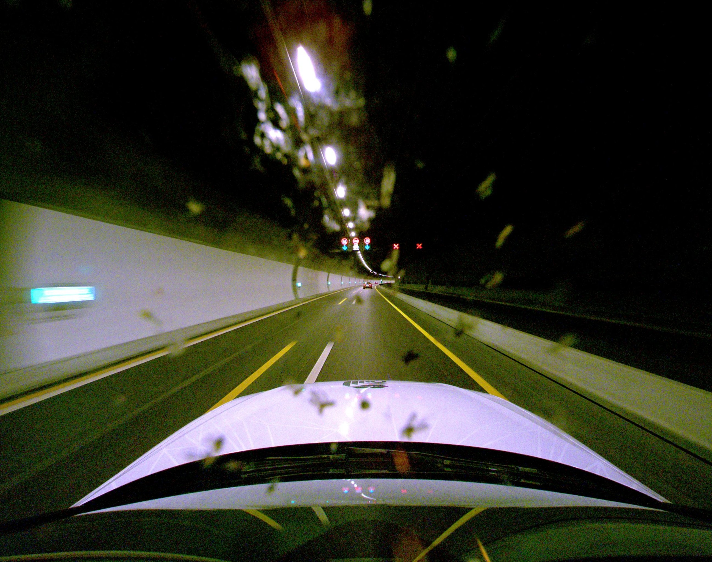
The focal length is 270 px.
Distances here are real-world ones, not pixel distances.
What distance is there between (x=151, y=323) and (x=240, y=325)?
255cm

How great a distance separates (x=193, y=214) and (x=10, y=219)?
14.9ft

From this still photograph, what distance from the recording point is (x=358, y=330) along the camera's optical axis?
8.12 metres

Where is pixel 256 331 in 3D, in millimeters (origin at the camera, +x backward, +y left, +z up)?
(-8351, 3283, -1627)

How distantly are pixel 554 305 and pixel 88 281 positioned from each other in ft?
59.7

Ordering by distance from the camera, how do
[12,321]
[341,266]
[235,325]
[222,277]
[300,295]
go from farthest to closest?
[341,266], [300,295], [222,277], [235,325], [12,321]

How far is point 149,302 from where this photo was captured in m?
7.99

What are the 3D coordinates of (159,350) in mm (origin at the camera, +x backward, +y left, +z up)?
(-6154, 4655, -1629)

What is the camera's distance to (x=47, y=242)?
539 cm

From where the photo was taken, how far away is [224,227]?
11.2 meters

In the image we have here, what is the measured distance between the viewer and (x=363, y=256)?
64.9 metres

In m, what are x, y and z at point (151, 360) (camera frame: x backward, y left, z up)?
(-5.39, 4.24, -1.63)

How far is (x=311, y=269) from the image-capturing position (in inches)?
1216

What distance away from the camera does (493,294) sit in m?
21.2

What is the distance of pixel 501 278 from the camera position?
66.5ft

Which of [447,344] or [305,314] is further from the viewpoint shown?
[305,314]

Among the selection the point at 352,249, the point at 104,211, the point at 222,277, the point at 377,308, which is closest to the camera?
the point at 104,211

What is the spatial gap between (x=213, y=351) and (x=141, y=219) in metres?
4.43

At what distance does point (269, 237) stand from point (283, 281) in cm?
586

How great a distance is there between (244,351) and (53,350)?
3631 mm

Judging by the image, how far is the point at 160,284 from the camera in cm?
850

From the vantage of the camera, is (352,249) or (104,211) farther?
(352,249)

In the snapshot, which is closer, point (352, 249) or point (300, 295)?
point (300, 295)
